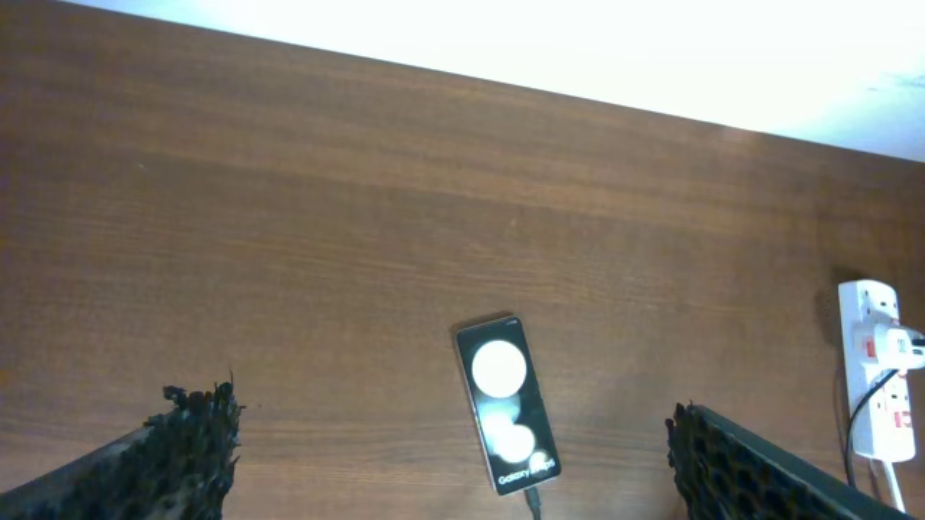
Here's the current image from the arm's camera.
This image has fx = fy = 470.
the phone grip opening (centimeters) ... 7
the phone length estimate (centimeters) ... 16
depth reading for the white adapter (centimeters) ... 52
